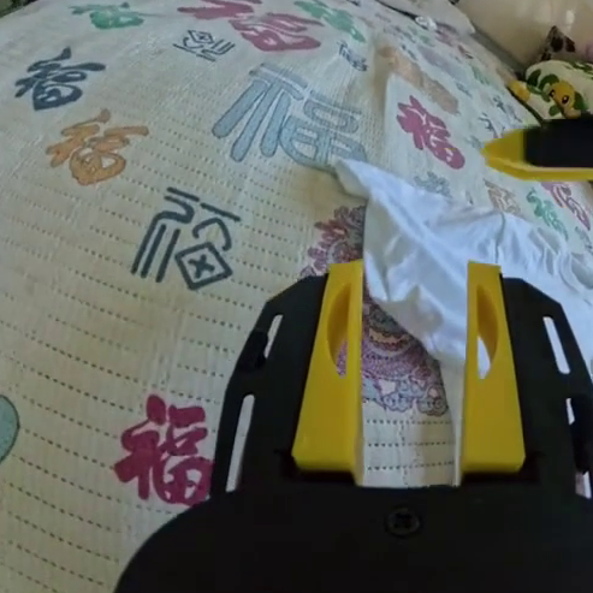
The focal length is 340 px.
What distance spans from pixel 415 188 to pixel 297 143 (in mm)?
129

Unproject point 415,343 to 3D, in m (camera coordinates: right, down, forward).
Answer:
(0.083, 0.035, 0.231)

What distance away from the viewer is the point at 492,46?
1173mm

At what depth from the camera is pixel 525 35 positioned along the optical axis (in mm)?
1092

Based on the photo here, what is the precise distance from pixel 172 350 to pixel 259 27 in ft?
1.460

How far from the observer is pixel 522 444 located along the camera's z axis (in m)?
0.055

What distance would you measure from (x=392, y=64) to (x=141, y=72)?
1.369 feet

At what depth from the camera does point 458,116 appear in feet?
1.624

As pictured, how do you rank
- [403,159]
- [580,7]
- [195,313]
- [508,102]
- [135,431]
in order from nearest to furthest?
[135,431] < [195,313] < [403,159] < [508,102] < [580,7]

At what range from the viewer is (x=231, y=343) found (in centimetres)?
19.1

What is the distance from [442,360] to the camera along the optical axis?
22.8 centimetres

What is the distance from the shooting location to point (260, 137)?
10.86 inches

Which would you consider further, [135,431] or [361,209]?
[361,209]

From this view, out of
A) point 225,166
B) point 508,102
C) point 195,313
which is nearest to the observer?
point 195,313

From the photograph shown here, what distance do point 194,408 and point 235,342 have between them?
43 millimetres

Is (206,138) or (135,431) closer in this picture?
(135,431)

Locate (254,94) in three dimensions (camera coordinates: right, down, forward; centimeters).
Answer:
(-5.3, -19.1, 30.0)

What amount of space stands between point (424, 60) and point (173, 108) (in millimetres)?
638

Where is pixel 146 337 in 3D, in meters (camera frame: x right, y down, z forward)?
(-0.080, 0.022, 0.176)

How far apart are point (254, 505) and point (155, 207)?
7.76 inches

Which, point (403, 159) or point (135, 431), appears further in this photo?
point (403, 159)

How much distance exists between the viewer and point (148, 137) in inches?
9.17

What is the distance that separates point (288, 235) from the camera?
23.9 centimetres
